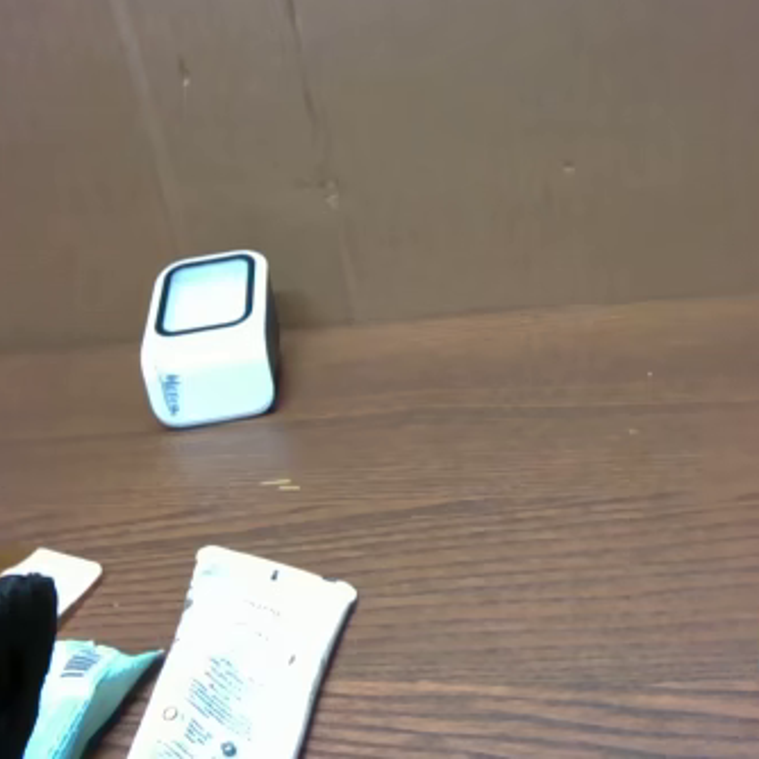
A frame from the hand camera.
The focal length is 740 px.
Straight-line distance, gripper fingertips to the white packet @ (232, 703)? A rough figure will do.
Close to 21 centimetres.
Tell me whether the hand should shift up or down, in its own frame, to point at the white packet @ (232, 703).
It's down.
